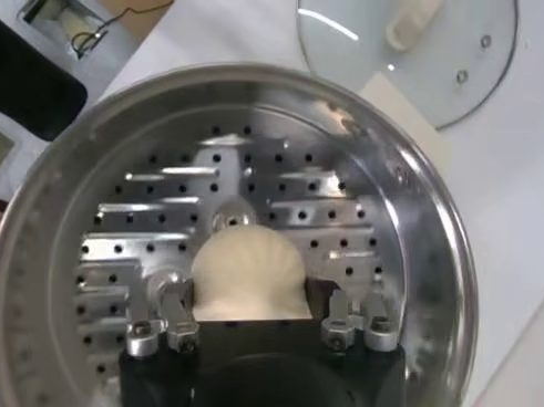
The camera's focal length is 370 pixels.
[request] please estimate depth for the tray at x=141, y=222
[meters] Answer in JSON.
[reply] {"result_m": 0.278}
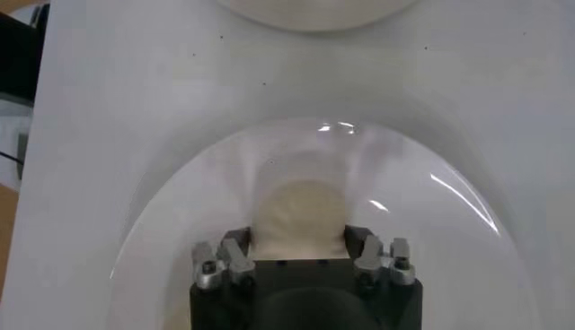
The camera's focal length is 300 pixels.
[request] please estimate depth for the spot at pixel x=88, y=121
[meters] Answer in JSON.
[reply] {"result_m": 0.258}
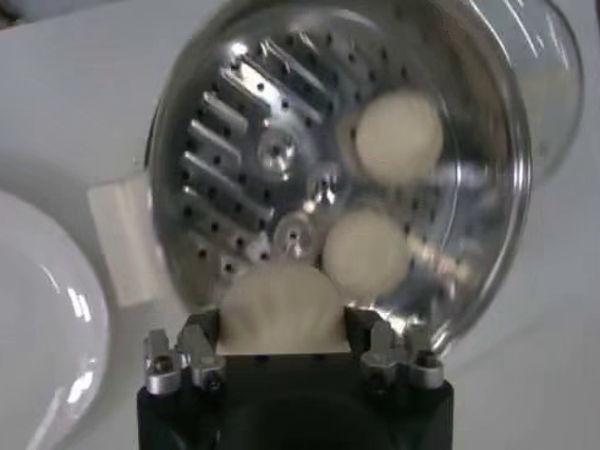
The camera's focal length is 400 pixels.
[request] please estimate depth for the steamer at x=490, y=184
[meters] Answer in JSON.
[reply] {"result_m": 0.368}
